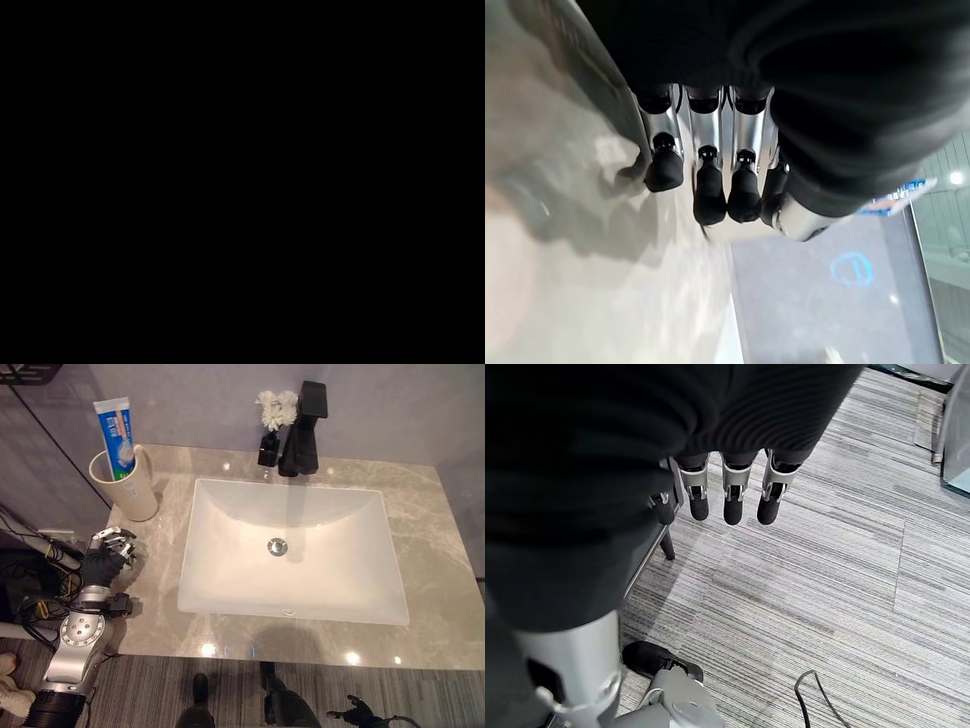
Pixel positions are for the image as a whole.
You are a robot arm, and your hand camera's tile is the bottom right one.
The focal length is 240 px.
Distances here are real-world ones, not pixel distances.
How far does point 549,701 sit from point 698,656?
0.508 meters

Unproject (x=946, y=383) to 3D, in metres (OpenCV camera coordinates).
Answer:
(0.883, -0.673, 0.888)

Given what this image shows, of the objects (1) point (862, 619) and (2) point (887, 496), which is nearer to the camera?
(1) point (862, 619)

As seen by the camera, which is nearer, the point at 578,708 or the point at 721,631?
the point at 578,708

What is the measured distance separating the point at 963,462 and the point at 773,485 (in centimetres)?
91.1

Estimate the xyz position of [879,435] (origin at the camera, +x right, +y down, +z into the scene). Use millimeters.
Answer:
(565, -428, 830)

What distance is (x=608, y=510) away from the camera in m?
0.053

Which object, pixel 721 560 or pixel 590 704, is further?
pixel 721 560

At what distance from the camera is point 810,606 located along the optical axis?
59.9cm

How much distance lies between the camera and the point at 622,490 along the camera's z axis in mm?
53

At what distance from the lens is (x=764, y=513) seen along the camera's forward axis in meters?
0.181

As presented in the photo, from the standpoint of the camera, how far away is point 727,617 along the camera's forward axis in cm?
58.4

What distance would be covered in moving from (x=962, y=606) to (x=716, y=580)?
63.7 centimetres

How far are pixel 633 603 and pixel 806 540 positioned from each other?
1.614ft

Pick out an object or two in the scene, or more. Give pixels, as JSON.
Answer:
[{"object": "grey striped floor", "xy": [848, 576]}]

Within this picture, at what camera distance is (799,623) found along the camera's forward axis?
0.583m

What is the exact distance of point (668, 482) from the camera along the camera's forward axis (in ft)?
0.233

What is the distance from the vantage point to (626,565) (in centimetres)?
6.6
